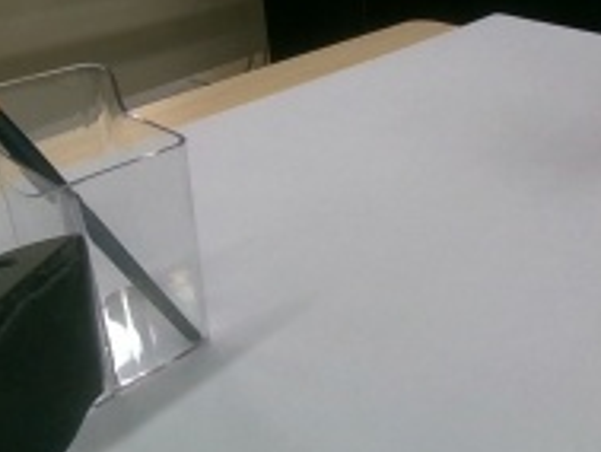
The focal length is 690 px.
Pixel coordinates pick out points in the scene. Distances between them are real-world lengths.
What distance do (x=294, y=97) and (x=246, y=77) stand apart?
0.11m

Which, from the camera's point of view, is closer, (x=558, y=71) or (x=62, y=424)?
(x=62, y=424)

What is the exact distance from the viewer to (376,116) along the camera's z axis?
0.48 metres

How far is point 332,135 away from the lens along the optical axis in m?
0.45

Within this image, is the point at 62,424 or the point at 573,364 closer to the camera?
the point at 62,424

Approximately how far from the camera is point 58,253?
0.08 meters

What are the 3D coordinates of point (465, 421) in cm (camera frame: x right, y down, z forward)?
(5.7, 6.7, 23.4)

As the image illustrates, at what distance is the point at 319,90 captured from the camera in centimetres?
52.5

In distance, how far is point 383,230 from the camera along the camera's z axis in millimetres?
344

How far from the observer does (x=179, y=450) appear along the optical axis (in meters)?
0.23

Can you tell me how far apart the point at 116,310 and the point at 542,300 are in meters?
0.17

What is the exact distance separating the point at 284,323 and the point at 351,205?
0.10 m

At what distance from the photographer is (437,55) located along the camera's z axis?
59.4 cm

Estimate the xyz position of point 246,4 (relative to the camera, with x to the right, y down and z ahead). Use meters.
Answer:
(-0.152, -0.643, 2.003)

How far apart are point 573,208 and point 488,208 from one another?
0.05m

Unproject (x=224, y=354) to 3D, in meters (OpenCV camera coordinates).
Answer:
(-0.029, 0.050, 0.270)

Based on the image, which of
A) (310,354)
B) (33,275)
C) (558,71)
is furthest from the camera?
(558,71)

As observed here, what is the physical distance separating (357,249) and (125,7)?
156.1 centimetres

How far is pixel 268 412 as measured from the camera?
0.799 ft

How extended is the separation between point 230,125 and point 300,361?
0.800 ft

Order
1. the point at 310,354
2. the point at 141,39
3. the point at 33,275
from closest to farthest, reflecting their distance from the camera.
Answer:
1. the point at 33,275
2. the point at 310,354
3. the point at 141,39

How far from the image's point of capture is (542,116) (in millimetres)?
468
